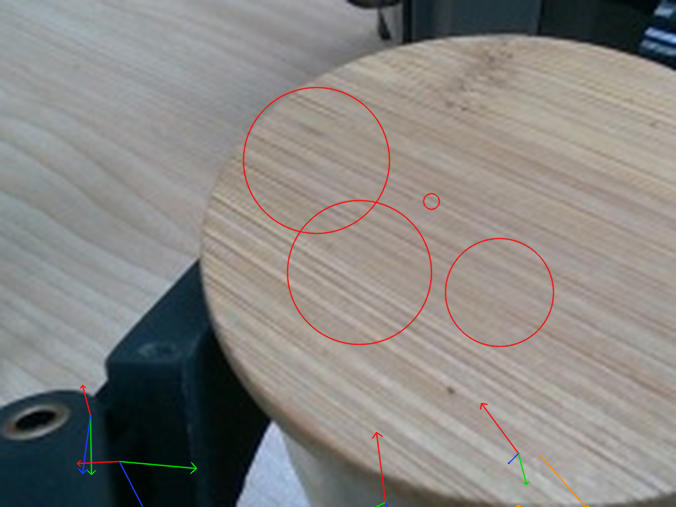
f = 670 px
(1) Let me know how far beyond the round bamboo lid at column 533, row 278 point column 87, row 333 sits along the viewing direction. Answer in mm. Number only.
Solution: 167
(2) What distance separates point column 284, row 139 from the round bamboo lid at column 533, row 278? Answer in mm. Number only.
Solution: 30
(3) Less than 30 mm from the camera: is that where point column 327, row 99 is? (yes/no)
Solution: No.
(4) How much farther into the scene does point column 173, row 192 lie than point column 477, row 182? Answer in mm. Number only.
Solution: 201
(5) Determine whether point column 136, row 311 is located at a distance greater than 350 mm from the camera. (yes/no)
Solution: No.
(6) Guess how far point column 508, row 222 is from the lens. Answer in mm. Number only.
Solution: 58
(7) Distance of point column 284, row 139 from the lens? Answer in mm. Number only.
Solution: 70
